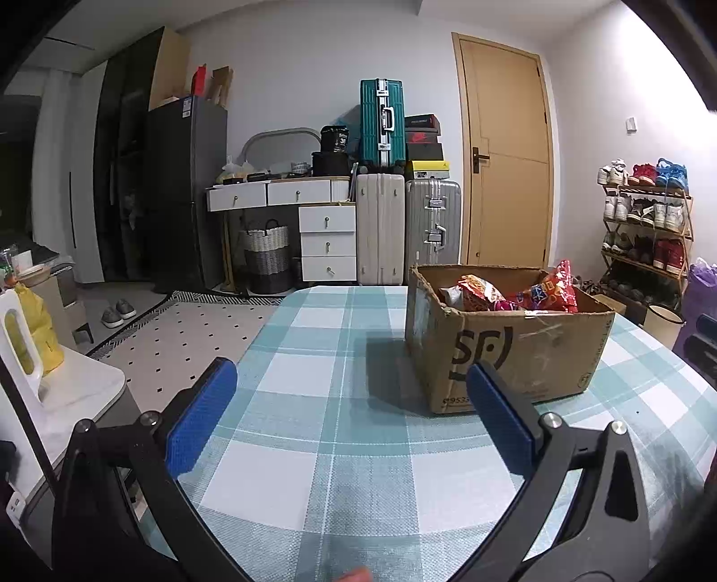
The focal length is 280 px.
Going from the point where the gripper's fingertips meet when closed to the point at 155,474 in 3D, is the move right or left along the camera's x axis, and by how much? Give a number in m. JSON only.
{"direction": "left", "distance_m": 0.047}

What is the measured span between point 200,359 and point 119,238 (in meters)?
2.10

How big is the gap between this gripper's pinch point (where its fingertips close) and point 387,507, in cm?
15.2

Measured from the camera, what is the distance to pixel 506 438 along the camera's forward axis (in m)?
0.07

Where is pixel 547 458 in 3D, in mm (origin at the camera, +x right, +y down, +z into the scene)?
(50, 45, 46)

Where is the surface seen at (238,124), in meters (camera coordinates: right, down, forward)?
(-1.058, -1.458, 2.105)

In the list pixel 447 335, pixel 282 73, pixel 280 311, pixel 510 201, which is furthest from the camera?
pixel 510 201

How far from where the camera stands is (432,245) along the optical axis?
69.88 inches

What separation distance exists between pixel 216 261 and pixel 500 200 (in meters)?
2.69

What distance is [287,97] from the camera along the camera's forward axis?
2.04 meters

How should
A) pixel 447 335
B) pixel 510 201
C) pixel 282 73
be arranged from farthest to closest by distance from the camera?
pixel 510 201 > pixel 282 73 > pixel 447 335

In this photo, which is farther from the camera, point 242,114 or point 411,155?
point 242,114

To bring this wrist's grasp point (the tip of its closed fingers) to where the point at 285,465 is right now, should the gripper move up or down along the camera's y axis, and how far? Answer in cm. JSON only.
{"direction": "down", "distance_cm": 13.2}

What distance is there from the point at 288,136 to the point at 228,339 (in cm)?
170.0

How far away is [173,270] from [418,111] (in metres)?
2.58

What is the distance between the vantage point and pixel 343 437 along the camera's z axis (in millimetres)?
243

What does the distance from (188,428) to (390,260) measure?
1.80 m

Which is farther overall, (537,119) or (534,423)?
(537,119)

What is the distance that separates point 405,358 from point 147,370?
4.374 feet

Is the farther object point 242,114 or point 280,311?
point 242,114

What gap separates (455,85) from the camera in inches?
78.69

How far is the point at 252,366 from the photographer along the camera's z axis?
35.4 cm

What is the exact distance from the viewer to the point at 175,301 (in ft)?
6.22

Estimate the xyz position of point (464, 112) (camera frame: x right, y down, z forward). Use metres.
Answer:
(1.064, -1.597, 2.092)

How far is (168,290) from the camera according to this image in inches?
83.41

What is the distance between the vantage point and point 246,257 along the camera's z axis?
1996 millimetres

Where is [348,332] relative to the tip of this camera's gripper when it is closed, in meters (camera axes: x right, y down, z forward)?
(-0.006, 0.051, 0.329)
